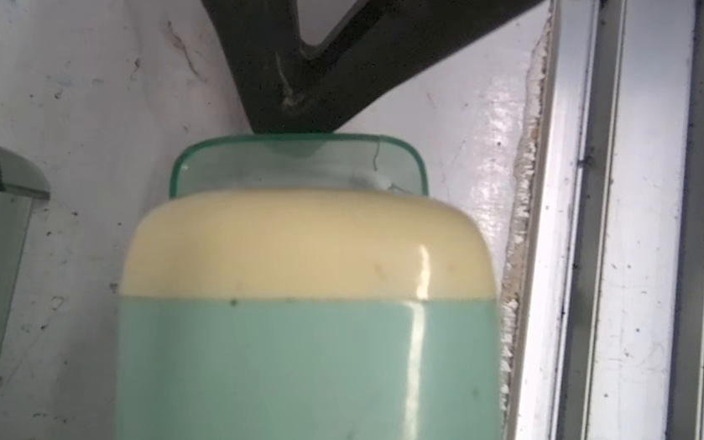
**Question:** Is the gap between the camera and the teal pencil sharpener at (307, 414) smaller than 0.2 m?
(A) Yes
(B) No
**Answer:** (A)

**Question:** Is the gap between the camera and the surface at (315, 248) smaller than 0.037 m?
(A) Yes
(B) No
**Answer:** (B)

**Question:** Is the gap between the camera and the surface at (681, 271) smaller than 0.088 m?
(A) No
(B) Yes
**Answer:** (A)

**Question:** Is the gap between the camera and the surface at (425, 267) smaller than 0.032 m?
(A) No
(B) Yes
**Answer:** (A)

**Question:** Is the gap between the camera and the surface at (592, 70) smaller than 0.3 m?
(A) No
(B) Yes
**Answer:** (B)

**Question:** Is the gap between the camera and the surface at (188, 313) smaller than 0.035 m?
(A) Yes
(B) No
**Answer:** (B)

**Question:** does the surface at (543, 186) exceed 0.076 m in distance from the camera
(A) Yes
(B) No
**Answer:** (A)

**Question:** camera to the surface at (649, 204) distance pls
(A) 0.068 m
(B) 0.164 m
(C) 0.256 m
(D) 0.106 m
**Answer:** (B)

